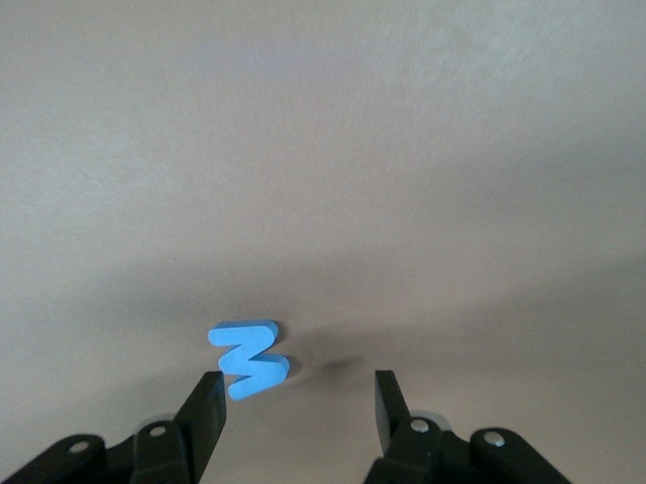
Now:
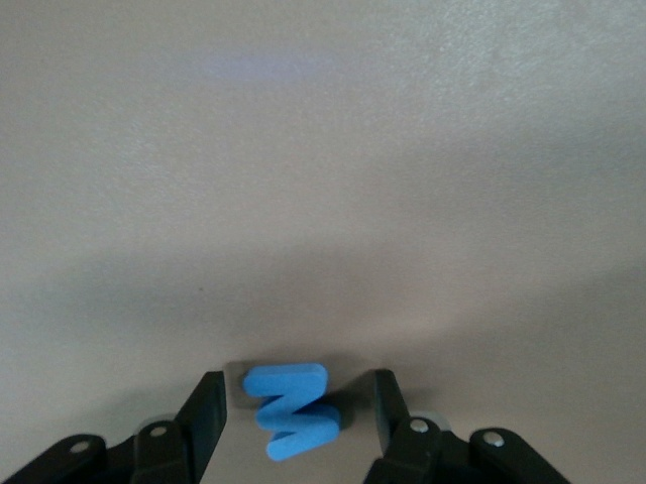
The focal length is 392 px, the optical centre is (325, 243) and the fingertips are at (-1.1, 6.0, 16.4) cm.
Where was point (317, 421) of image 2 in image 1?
[268, 366]
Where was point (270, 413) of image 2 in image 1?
[230, 360]
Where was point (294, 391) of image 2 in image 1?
[249, 341]
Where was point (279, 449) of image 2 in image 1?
[238, 390]
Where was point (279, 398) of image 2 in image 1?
[237, 347]
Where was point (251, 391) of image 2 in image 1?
[216, 342]
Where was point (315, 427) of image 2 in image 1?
[266, 371]
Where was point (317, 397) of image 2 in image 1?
[268, 346]
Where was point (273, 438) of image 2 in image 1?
[233, 381]
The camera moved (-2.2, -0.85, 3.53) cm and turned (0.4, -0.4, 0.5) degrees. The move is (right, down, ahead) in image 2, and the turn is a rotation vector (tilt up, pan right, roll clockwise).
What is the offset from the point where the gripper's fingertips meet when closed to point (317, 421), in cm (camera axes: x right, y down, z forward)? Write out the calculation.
Match in image 1: (268, 366)
Lens distortion: small
Without the rotation = (268, 366) rotated by (-0.4, 0.4, -0.5) degrees = (272, 369)
Disparity in y = 369 - 421 = -52 px
Pixels from centre = 369 - 243 = 126 px
Depth = (focal length * move down - pixels from centre * move ahead) / disparity = (392 * (-0.85) - 126 * 3.53) / (-52) = (-333.2 - 444.78) / (-52) = -777.98 / (-52) = 15.0 cm
Right of the camera = (x - centre x) * depth / focal length = (317 - 325) * 15.0 / 392 = -0.3 cm
Down from the camera = (y - centre y) * depth / focal length = (421 - 243) * 15.0 / 392 = 6.8 cm
Offset = (right, down, depth) - fingertips = (-0.3, 6.8, 15.0) - (-1.1, 6.0, 16.4) = (0.8, 0.8, -1.4) cm
Between the fingers? yes
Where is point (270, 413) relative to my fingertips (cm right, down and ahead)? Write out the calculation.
Match in image 1: (230, 360)
Lens distortion: small
Without the rotation = (230, 360) rotated by (-0.4, 0.4, -0.5) degrees = (234, 364)
Disparity in y = 364 - 413 = -49 px
Pixels from centre = 364 - 243 = 121 px
Depth = (focal length * move down - pixels from centre * move ahead) / disparity = (392 * (-0.85) - 121 * 3.53) / (-49) = (-333.2 - 427.13) / (-49) = -760.33 / (-49) = 15.5 cm
Right of the camera = (x - centre x) * depth / focal length = (270 - 325) * 15.5 / 392 = -2.2 cm
Down from the camera = (y - centre y) * depth / focal length = (413 - 243) * 15.5 / 392 = 6.7 cm
Offset = (right, down, depth) - fingertips = (-2.2, 6.7, 15.5) - (-1.1, 6.0, 16.4) = (-1.1, 0.7, -0.9) cm
Between the fingers? yes
